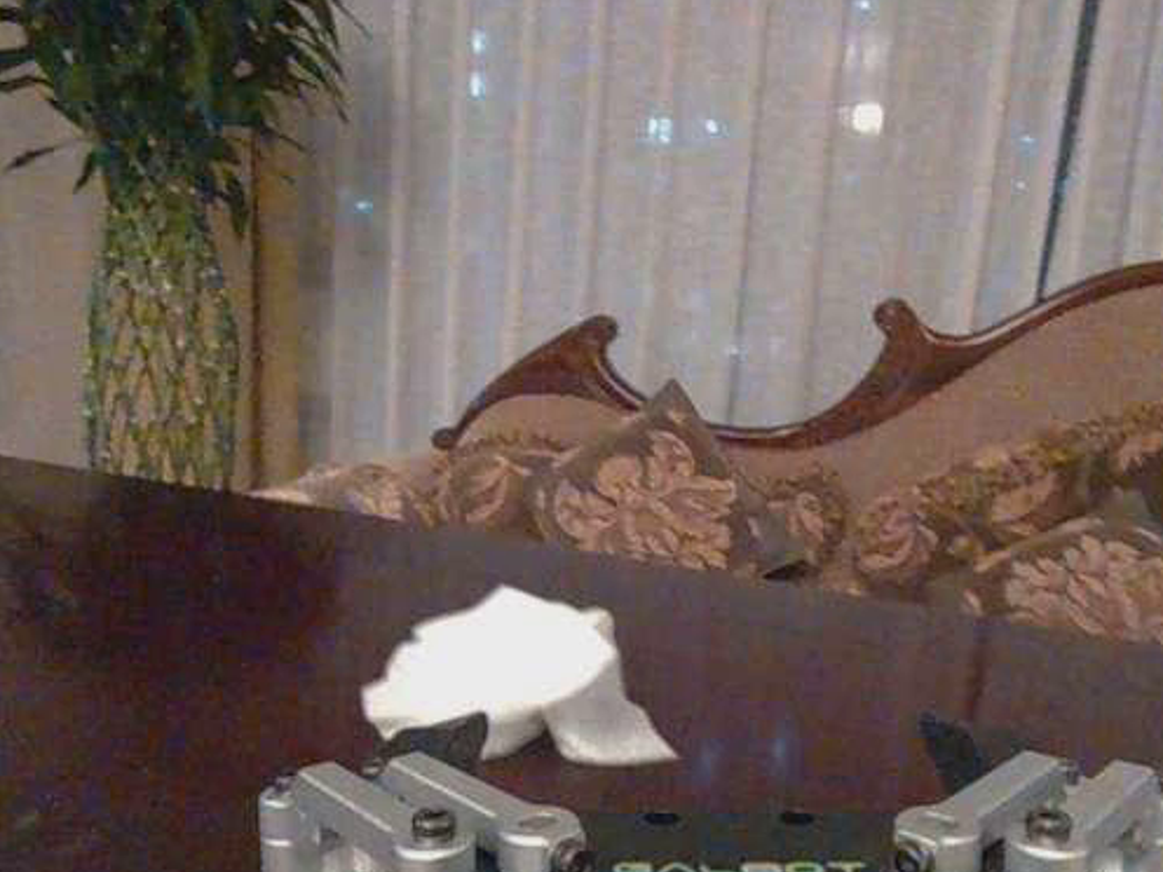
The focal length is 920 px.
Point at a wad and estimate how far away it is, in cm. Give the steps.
Pixel: (524, 680)
Endpoints: (516, 748), (526, 594)
Span in the image = sqrt((526 - 516)^2 + (748 - 594)^2) = 154 px
Actual span: about 5.1 cm
Distance = focal length * actual span / span in the image = 920 * 5.1 / 154 = 30.5 cm
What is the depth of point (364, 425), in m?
2.72
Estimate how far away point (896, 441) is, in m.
1.69
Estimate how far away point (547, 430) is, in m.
1.75
